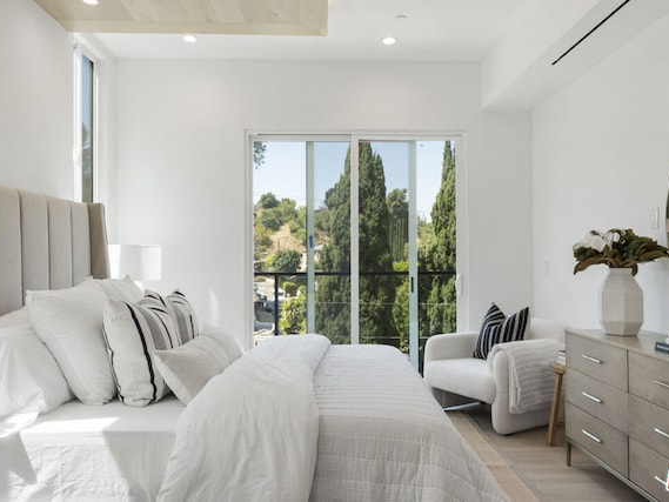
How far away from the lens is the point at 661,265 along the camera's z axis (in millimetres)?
2769

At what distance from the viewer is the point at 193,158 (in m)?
4.42

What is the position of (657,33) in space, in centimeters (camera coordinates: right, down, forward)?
(170, -114, 276)

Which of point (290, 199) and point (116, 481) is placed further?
point (290, 199)

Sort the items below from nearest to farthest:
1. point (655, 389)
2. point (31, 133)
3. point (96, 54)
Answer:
point (655, 389) → point (31, 133) → point (96, 54)

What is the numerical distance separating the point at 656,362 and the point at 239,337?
10.2 ft

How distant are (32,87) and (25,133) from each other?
11.4 inches

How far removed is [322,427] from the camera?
178 cm

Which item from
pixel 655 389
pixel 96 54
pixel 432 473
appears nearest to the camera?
pixel 432 473

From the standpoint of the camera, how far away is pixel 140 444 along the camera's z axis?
1.79 meters

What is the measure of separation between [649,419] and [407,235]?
2.61m

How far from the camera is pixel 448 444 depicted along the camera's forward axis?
175 cm

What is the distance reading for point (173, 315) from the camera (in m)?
2.48

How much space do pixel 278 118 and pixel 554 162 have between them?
2.24m

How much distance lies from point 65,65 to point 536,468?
149 inches

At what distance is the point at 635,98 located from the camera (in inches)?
118

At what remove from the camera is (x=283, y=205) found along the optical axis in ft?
14.9

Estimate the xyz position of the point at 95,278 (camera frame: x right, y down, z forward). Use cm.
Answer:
(-151, 17, 341)

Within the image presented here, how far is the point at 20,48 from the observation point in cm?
300

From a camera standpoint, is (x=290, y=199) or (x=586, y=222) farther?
(x=290, y=199)

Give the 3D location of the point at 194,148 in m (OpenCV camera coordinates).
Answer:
(-1.15, -0.84, 4.42)

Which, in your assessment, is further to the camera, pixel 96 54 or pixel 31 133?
pixel 96 54

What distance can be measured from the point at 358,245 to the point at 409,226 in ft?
1.57
